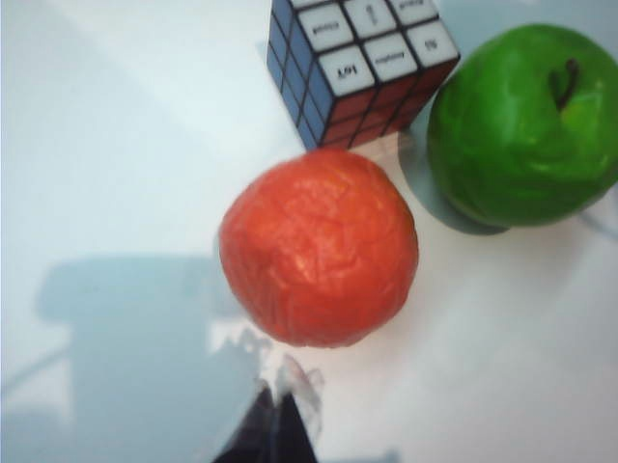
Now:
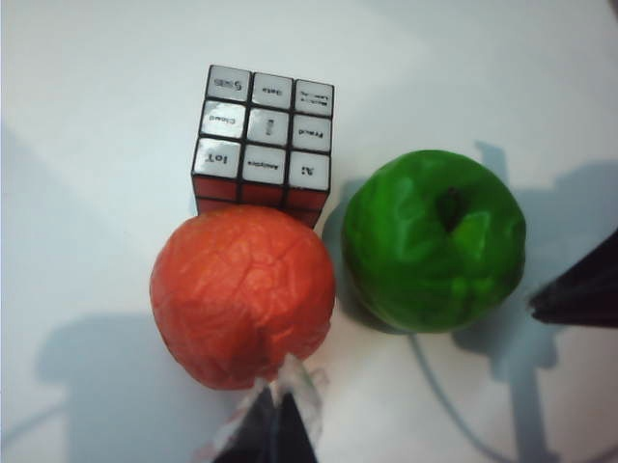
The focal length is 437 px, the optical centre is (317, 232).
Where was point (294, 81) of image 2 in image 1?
out of view
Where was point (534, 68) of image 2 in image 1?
out of view
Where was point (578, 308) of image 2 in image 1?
out of view
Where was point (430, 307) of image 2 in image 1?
[536, 194]
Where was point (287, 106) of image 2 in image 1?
out of view
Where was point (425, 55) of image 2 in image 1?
out of view
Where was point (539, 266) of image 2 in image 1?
out of view
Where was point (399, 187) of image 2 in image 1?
[508, 64]
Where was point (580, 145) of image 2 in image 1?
out of view
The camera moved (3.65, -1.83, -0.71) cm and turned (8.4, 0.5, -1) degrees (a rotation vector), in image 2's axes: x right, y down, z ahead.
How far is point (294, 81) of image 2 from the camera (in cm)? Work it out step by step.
Same point in image 1: out of view, so can't triangulate
Estimated depth ≈ 19.9 cm
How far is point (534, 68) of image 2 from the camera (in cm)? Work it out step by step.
Same point in image 1: out of view, so can't triangulate
Estimated depth ≈ 31.4 cm
